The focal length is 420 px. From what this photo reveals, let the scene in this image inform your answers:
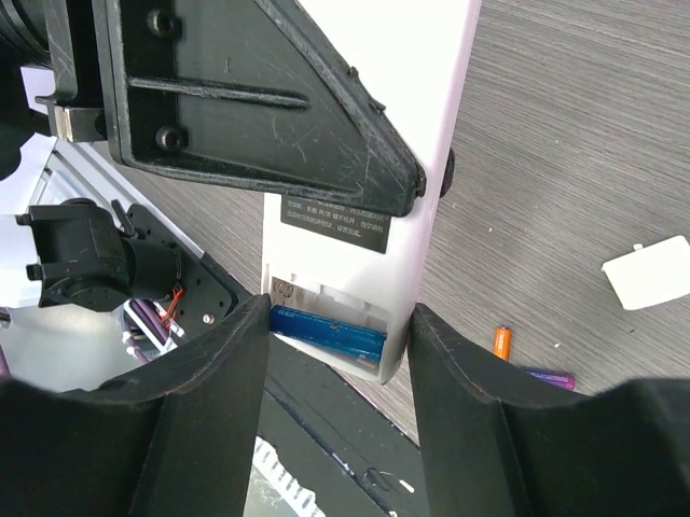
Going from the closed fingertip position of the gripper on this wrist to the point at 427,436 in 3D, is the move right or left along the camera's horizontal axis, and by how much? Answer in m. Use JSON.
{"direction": "right", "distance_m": 0.023}

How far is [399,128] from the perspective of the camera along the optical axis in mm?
104

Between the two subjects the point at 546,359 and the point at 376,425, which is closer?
the point at 546,359

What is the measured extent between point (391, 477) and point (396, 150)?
1.029ft

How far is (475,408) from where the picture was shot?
0.068m

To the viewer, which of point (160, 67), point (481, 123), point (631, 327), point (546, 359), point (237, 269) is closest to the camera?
point (160, 67)

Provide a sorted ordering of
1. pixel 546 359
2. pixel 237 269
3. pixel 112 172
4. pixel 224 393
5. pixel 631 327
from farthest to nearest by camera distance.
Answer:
pixel 112 172
pixel 237 269
pixel 546 359
pixel 631 327
pixel 224 393

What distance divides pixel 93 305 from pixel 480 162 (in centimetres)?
35.1

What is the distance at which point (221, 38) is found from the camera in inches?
4.20

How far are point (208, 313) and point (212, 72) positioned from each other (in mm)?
352

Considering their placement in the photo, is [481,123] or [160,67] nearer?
[160,67]

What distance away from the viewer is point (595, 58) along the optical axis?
0.967ft

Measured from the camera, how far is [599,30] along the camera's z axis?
0.295m

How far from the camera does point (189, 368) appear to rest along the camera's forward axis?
8.4 cm

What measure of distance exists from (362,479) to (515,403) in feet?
1.093

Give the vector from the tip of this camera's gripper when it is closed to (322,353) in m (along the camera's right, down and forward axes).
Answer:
(-0.005, 0.014, -0.009)

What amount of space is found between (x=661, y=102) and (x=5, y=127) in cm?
37.2

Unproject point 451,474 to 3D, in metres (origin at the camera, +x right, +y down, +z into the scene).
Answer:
(0.021, 0.043, 0.083)

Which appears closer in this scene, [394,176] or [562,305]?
[394,176]

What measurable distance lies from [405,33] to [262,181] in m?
0.051

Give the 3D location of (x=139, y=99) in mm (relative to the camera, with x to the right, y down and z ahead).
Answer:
(-55, -42, 112)

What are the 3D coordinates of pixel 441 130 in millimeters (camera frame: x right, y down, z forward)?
(23, -31, 102)

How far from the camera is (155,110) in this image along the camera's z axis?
0.381 ft

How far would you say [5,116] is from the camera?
7.13 inches

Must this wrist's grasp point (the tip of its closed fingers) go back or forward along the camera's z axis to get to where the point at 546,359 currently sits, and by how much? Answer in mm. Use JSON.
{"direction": "forward", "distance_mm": 146}

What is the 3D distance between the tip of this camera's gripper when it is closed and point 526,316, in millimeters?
204

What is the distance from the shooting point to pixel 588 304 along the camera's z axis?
0.286 m
